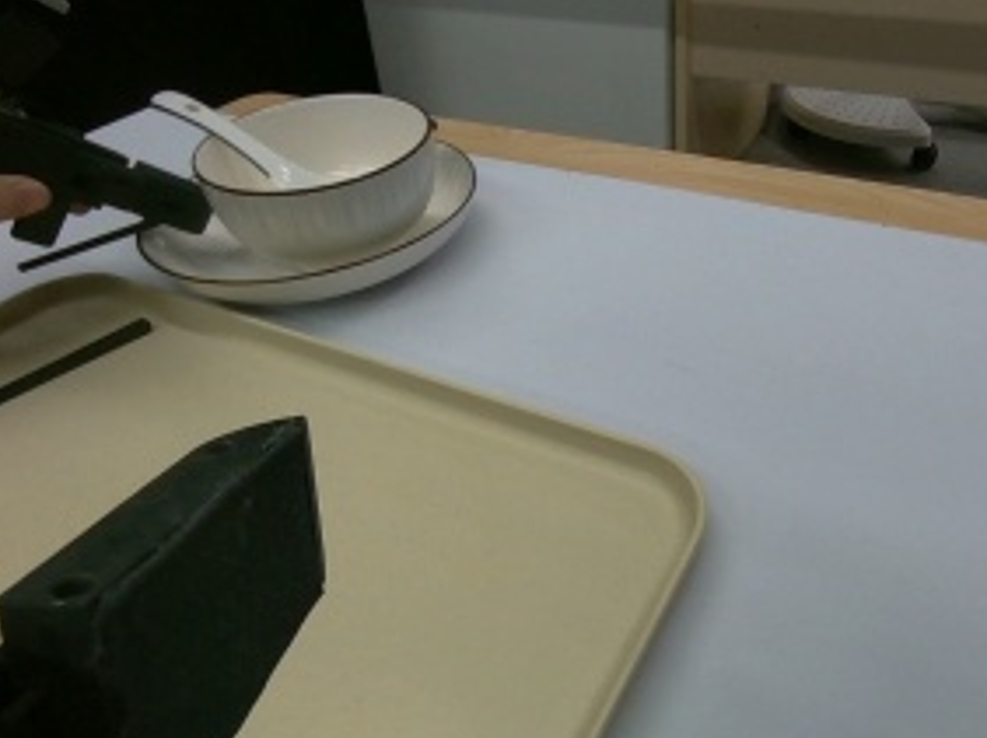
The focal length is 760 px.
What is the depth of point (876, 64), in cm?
128.7
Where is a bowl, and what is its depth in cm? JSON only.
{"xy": [355, 138], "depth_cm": 40.7}
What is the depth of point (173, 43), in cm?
122.4
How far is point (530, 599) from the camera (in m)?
0.241
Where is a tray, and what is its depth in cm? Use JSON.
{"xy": [516, 526], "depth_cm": 26.4}
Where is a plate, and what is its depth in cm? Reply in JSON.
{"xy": [320, 281], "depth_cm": 35.1}
